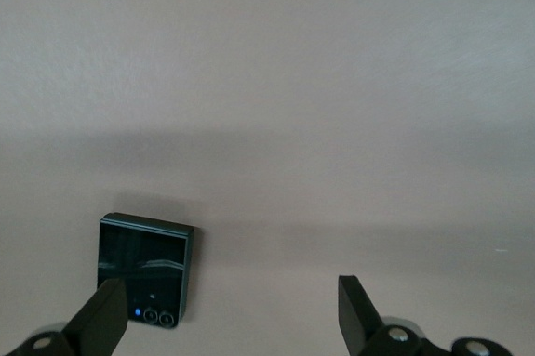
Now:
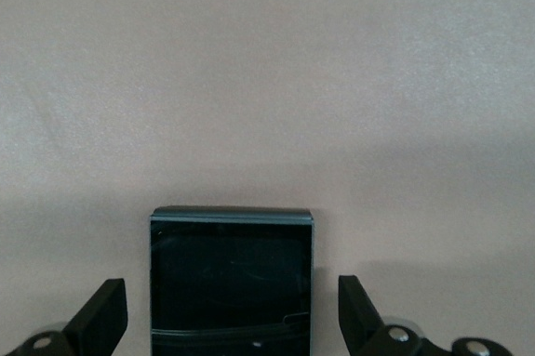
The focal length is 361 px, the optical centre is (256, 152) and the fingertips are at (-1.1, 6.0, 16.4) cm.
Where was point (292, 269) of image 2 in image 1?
[174, 258]
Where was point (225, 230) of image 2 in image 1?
[142, 234]
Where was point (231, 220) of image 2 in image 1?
[145, 229]
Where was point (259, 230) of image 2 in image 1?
[159, 237]
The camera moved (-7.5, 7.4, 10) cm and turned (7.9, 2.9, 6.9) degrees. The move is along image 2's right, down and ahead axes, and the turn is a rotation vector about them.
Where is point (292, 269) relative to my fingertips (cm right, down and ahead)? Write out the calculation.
Match in image 1: (174, 258)
Lens distortion: small
With the camera's turn undone = (174, 258) rotated by (-7.9, -2.9, -6.9) degrees = (167, 327)
Shift in x = 167 - 292 = -125 px
Pixels from centre = 167 - 256 = -89 px
Depth = (focal length * move right - pixels from centre * move ahead) / shift = (361 * (-7.5) - (-89) * 10) / (-125) = (-2707.5 - (-890)) / (-125) = -1817.5 / (-125) = 14.5 cm
Right of the camera = (x - centre x) * depth / focal length = (292 - 256) * 14.5 / 361 = 1.4 cm
Down from the camera = (y - centre y) * depth / focal length = (269 - 152) * 14.5 / 361 = 4.7 cm
From the fingertips = (right, down, depth) - fingertips = (1.4, 4.7, 14.5) - (-1.1, 6.0, 16.4) = (2.5, -1.3, -1.9) cm
If I closed now, would that point be between the fingertips? maybe
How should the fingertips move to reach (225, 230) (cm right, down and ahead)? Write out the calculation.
Match in image 1: (142, 234)
Lens distortion: small
With the camera's turn undone = (142, 234) rotated by (-7.9, -2.9, -6.9) degrees = (130, 306)
Shift in x = 130 - 225 = -95 px
Pixels from centre = 130 - 256 = -126 px
Depth = (focal length * move right - pixels from centre * move ahead) / shift = (361 * (-7.5) - (-126) * 10) / (-95) = (-2707.5 - (-1260)) / (-95) = -1447.5 / (-95) = 15.2 cm
Right of the camera = (x - centre x) * depth / focal length = (225 - 256) * 15.2 / 361 = -1.3 cm
Down from the camera = (y - centre y) * depth / focal length = (230 - 152) * 15.2 / 361 = 3.3 cm
From the fingertips = (right, down, depth) - fingertips = (-1.3, 3.3, 15.2) - (-1.1, 6.0, 16.4) = (-0.2, -2.7, -1.2) cm
If I closed now, would that point be between the fingertips? no
